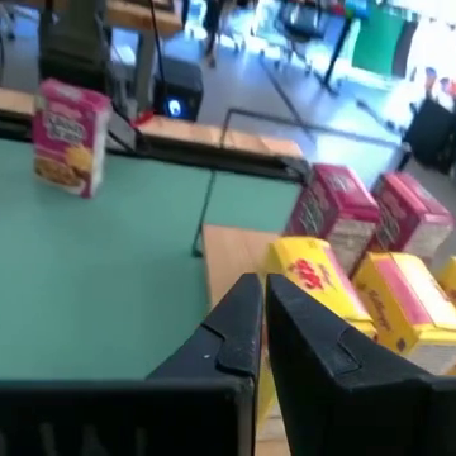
Operator: How wide is the pink cereal box located at (72, 109), so I know how far to open the claw? Report lengths in cm. Digits only.
Robot: 8.2
Operator: What's the distance to the pink cereal box located at (72, 109) from the camera position? Report lengths in cm. Digits only.
Robot: 45.2
Operator: Can u tell how long the pink cereal box located at (72, 109) is
Report lengths in cm. Digits only.
Robot: 12.0
